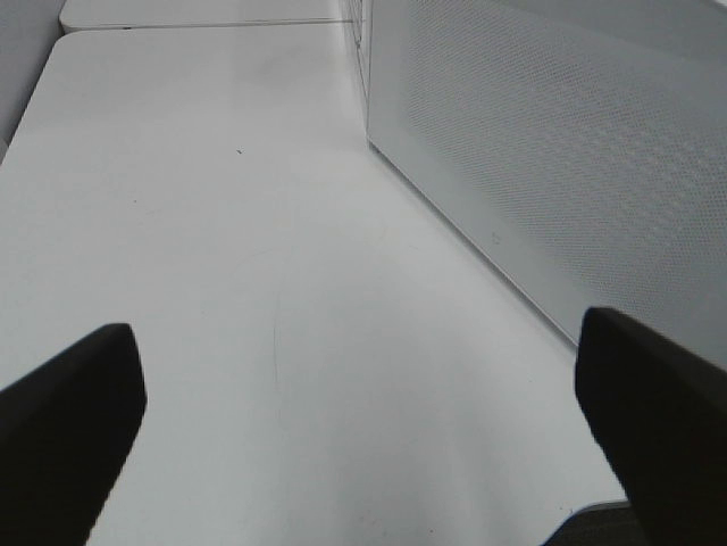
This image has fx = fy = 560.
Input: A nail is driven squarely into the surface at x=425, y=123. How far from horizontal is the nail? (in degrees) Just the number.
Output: 1
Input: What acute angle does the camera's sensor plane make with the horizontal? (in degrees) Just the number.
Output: 37
